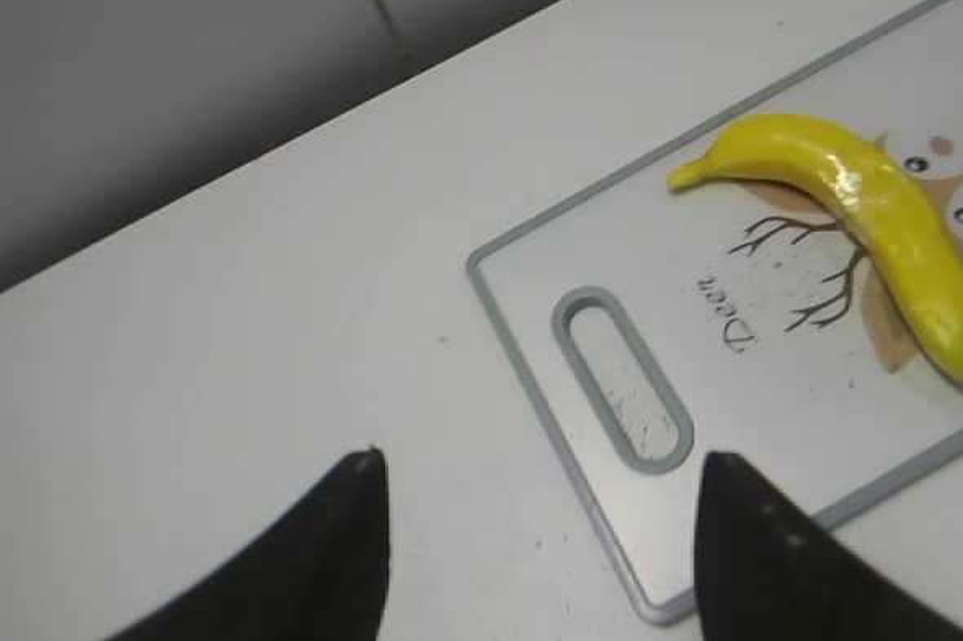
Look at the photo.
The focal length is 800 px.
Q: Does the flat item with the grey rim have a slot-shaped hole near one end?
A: Yes, it has a long rounded slot near one end.
Q: What is the distance that the fingertips are from the board located at (653, 243) in millimetres?
A: The fingertips are 357 mm from the board located at (653, 243).
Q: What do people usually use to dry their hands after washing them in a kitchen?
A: A towel
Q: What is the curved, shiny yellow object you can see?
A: It is a banana, possibly a toy one.
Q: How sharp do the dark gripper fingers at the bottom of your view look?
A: The dark gripper fingers look blurry and out of focus.
